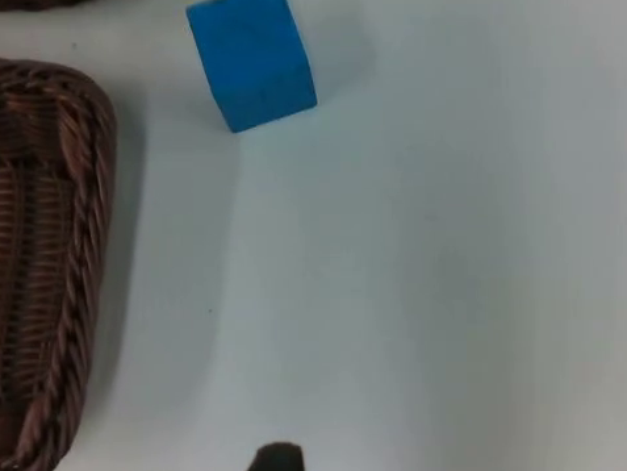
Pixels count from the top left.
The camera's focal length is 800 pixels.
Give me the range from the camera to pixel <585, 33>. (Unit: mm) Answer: 430 millimeters
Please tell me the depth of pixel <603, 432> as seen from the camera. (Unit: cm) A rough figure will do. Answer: 37 centimeters
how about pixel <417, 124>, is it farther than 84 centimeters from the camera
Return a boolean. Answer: false
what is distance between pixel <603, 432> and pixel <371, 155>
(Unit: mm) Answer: 179 millimeters
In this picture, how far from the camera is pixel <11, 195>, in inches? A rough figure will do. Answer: 17 inches
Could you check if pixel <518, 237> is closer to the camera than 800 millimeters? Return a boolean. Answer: true
